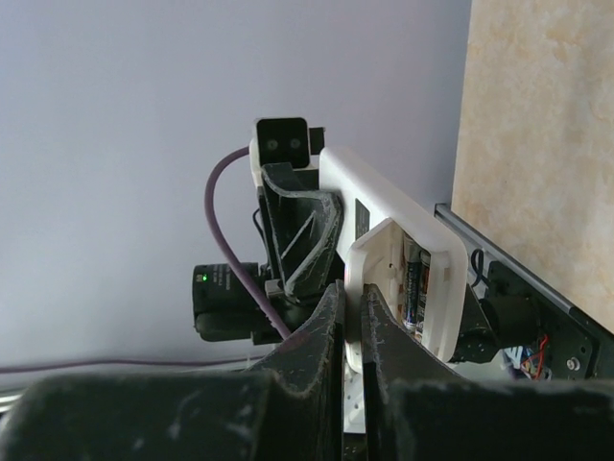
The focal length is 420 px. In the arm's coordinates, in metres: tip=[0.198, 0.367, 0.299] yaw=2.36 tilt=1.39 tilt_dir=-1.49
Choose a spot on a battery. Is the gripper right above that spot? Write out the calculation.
Battery: at (411, 247)
Spot straight below the gripper: (399, 287)
Offset right in the picture ≈ 0.003 m
Offset up in the picture ≈ 0.016 m
Picture right, in the arm's axes = (cos(yaw), sin(yaw)) = (cos(2.36), sin(2.36)) = (-0.710, 0.704)
Picture up, in the arm's axes = (-sin(yaw), cos(yaw)) = (-0.704, -0.710)
Move = offset right × picture right + offset up × picture up = 0.003 × (-0.710, 0.704) + 0.016 × (-0.704, -0.710) = (-0.013, -0.009) m
New position = tip + move = (0.198, 0.367) + (-0.013, -0.009) = (0.185, 0.358) m
Length of the move = √((-0.013)² + (-0.009)²) = 0.016 m
Lined up (within 0.02 m)? 0.016 < 0.02, so yes
